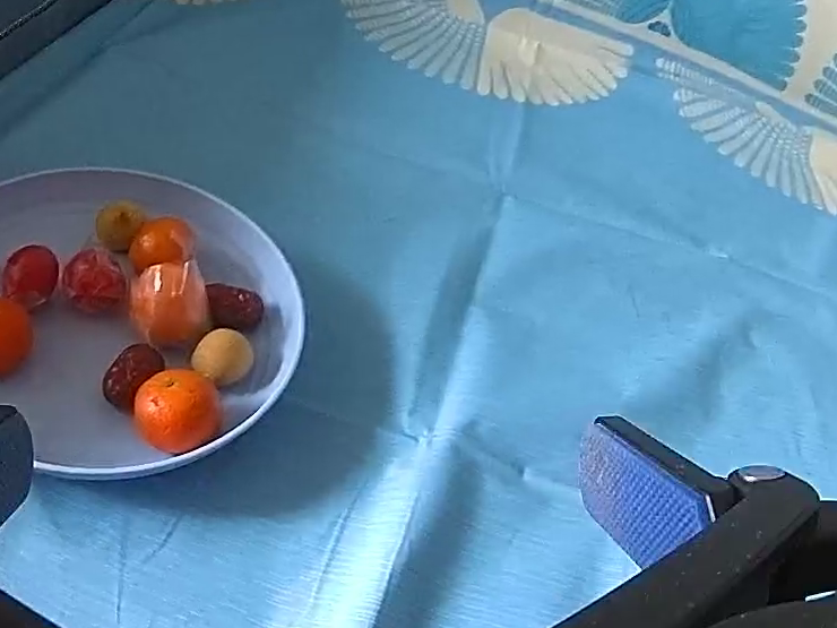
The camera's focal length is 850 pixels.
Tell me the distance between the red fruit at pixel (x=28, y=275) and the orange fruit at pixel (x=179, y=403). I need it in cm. 10.8 centimeters
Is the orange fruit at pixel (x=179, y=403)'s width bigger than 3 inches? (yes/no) no
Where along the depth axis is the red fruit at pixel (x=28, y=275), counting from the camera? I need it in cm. 39.7 centimeters
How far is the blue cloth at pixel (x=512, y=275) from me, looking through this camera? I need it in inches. 19.3 inches
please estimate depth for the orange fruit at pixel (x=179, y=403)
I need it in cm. 34.6 centimeters
